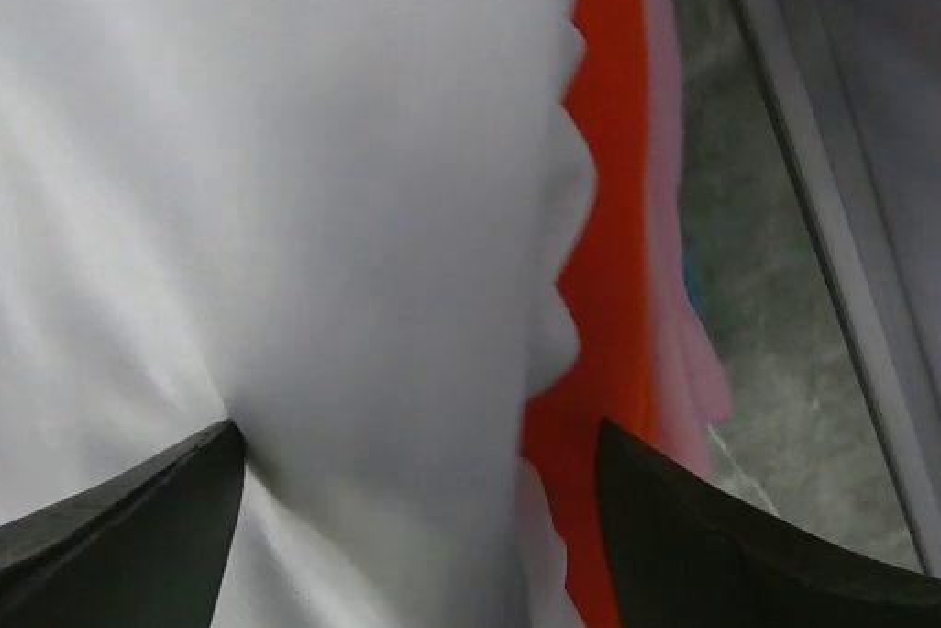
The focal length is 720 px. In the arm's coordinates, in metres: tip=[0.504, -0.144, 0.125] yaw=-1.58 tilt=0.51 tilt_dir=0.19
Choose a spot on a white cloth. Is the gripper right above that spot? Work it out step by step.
White cloth: pixel (184, 169)
Where the gripper would land: (416, 440)
Gap right in the image ≈ -0.044 m
Gap up in the image ≈ 0.054 m
Image right, in the arm's axes = (cos(yaw), sin(yaw)) = (cos(-1.58), sin(-1.58)) = (-0.009, -1.000)
Image up, in the arm's axes = (-sin(yaw), cos(yaw)) = (1.000, -0.009)
Move = gap right × image right + gap up × image up = -0.044 × (-0.009, -1.000) + 0.054 × (1.000, -0.009) = (0.054, 0.044) m
New position = tip + move = (0.504, -0.144) + (0.054, 0.044) = (0.558, -0.100) m
Length of the move = √(0.054² + 0.044²) = 0.070 m
Lined up (within 0.02 m)? 0.070 ≥ 0.02, so no
